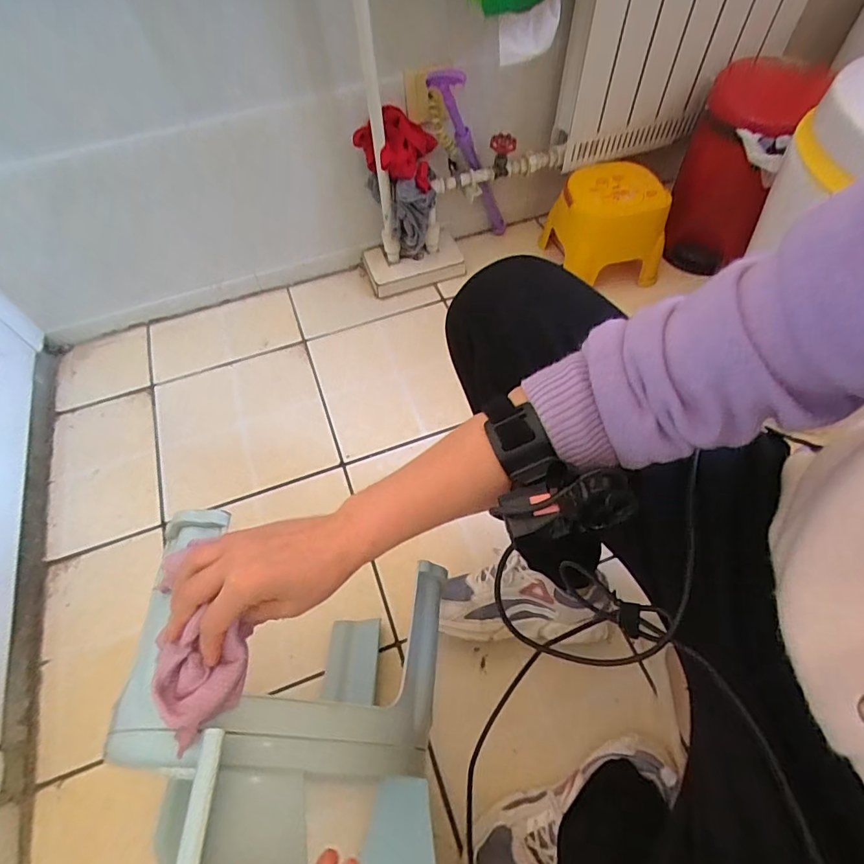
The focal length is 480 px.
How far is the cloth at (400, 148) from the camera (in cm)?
83.4
